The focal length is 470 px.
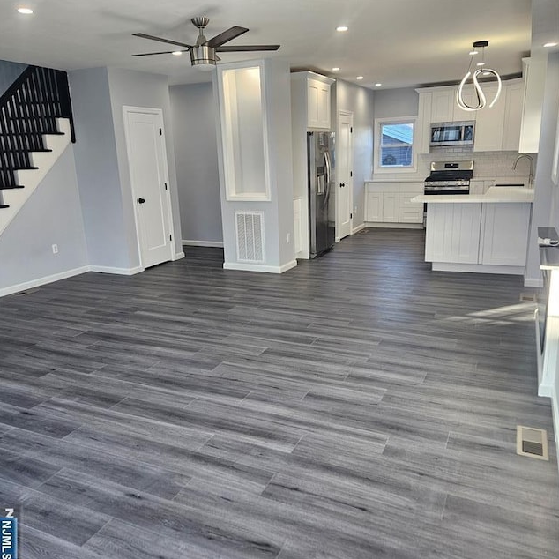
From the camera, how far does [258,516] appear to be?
6.64 feet

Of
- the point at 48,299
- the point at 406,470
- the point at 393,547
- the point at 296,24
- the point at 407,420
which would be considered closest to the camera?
the point at 393,547

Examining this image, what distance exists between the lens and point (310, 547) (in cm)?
185

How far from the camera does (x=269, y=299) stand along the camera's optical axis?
5117 mm

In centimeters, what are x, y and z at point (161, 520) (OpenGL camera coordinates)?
(-51, -104, -202)

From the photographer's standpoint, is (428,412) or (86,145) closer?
(428,412)

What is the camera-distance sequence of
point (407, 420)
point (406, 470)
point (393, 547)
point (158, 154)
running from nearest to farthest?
point (393, 547) → point (406, 470) → point (407, 420) → point (158, 154)

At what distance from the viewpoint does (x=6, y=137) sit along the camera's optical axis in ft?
18.7

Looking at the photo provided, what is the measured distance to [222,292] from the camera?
545 centimetres

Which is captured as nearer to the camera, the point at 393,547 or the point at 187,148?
the point at 393,547

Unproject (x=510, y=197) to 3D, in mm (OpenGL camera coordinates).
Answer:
(2680, 945, -5427)

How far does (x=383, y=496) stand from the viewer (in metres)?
2.11

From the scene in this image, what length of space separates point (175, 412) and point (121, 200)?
13.4ft

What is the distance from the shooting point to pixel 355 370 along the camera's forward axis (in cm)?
334

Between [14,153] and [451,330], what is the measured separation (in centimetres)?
543

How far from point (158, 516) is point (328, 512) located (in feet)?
2.44

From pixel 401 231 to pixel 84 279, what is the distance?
19.2ft

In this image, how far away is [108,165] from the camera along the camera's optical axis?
6164 mm

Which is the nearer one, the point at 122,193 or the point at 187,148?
the point at 122,193

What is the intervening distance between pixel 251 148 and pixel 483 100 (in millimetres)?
2959

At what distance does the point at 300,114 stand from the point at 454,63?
228 cm

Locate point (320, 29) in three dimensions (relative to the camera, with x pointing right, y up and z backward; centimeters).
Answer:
(39, 235, -441)

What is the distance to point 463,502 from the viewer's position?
2.07 metres
